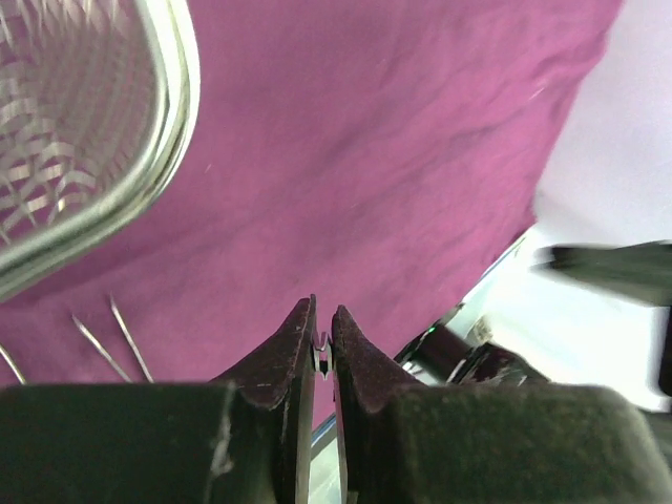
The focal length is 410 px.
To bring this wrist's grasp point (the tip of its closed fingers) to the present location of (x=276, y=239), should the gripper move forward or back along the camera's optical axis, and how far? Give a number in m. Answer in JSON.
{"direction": "forward", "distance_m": 0.065}

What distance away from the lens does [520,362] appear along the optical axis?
0.45 m

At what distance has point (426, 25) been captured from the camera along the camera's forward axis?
0.21 metres

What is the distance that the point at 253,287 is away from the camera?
0.22 metres

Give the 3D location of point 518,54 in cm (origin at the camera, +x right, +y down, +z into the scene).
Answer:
(14.0, -14.7, 29.9)

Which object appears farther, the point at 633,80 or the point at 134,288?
the point at 633,80

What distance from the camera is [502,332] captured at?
80.7cm

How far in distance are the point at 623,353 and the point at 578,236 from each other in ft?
0.71

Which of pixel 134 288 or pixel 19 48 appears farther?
pixel 134 288

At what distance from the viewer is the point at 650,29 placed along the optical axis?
0.44 metres

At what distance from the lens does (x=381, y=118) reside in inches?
8.76

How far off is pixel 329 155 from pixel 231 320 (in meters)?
0.10

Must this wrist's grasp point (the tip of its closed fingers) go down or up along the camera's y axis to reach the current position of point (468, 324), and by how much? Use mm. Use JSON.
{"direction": "down", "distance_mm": 108}

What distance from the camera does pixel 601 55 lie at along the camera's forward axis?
0.44 m

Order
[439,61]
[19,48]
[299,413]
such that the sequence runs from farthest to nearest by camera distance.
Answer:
1. [439,61]
2. [19,48]
3. [299,413]

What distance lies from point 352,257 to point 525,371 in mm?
286

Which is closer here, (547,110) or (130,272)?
(130,272)

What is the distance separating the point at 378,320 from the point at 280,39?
0.922ft

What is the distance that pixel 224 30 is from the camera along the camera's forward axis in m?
0.14

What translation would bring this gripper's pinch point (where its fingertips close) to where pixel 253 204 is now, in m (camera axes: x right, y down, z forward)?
(-0.032, -0.042, 0.037)

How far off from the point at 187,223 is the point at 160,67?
108 millimetres

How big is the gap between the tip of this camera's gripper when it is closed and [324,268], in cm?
11.6

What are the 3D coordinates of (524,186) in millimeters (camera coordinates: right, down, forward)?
(247, -86, 514)

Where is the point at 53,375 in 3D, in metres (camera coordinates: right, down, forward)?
(-0.106, 0.046, 0.156)

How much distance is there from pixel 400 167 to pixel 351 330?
0.587 feet

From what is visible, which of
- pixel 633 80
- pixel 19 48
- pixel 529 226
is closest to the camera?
pixel 19 48

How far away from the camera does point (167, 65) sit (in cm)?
6.2
